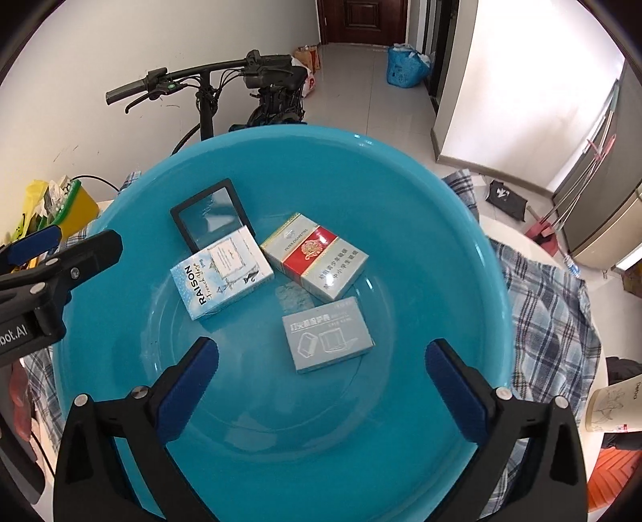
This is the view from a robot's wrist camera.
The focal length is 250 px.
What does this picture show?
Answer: A wrist or gripper camera looks down at a household scene, with a few small boxes and a black-framed square item in a plastic basin on a cloth-covered surface.
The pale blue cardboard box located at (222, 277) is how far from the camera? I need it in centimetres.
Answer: 21.4
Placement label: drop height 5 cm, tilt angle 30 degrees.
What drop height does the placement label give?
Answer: The drop height is 5 cm.
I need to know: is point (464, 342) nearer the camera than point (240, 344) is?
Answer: yes
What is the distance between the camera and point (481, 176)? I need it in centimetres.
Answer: 121.9
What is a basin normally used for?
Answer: It is normally used for holding water to wash things.
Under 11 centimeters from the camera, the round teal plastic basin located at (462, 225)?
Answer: no
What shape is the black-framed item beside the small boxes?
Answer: Flat and square
